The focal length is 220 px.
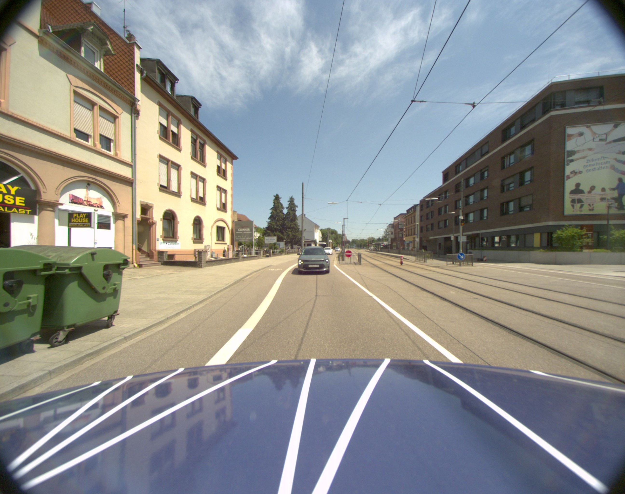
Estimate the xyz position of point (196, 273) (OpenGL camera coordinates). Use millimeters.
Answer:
(-6398, -1293, -11943)

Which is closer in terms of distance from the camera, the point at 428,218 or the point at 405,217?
the point at 428,218

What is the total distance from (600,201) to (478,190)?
13785mm

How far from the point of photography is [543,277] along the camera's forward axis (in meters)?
11.9

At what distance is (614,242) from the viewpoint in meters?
19.1

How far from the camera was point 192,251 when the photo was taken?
17374mm

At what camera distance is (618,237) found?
18646 mm

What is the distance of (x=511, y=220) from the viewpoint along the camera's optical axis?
1033 inches

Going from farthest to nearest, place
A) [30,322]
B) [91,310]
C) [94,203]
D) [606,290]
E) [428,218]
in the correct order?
[428,218]
[94,203]
[606,290]
[91,310]
[30,322]

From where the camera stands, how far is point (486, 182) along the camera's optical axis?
102 feet

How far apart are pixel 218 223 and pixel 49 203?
42.2 feet

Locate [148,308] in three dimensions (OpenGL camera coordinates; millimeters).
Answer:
(-4307, -1542, -5717)

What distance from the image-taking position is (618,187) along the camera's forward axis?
20.0 meters

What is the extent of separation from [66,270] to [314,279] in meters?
8.59

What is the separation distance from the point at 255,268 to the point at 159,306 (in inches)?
390

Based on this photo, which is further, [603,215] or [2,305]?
[603,215]

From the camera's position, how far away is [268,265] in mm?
19127

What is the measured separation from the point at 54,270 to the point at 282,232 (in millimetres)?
59197

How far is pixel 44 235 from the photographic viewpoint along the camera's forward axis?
852cm

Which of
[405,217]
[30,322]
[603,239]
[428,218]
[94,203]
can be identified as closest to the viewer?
[30,322]

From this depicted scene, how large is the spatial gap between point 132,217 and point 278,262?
12.9 meters

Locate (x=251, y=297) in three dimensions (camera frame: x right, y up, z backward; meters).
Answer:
(-2.10, -1.61, -7.38)
